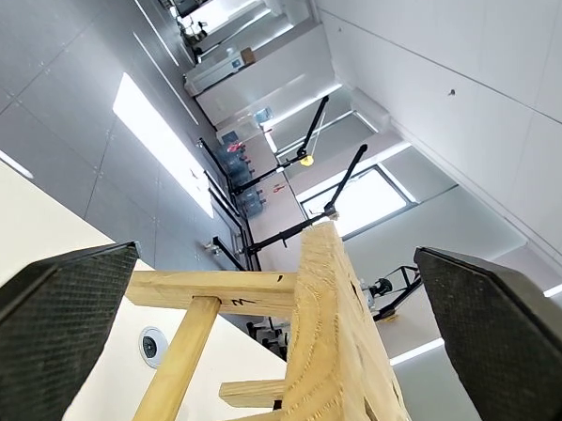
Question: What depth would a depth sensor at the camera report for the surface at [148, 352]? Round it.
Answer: 15 inches

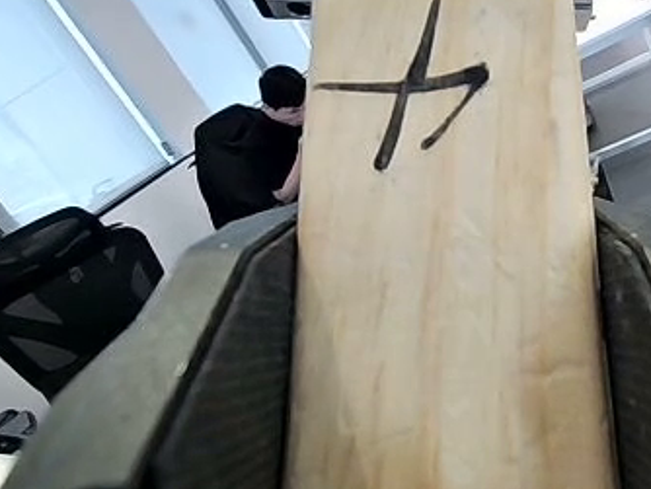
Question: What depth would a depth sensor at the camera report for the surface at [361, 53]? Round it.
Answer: 4 inches

